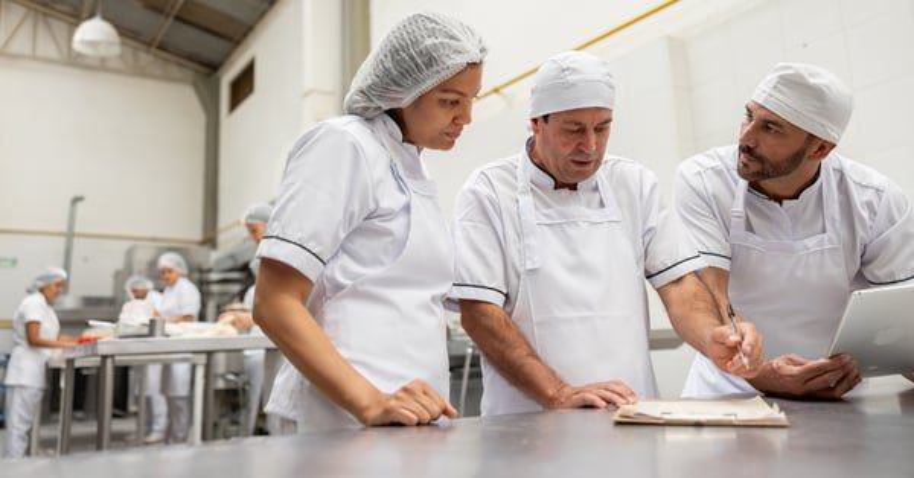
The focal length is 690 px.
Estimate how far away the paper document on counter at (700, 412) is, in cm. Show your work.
Edges: (612, 416), (787, 416)
Real span ≈ 21.9 cm
Apparent span = 787 − 612 = 175 px
Distance from the camera = focal length × real span ÷ apparent span = 690 × 21.9 ÷ 175 = 86.3 cm
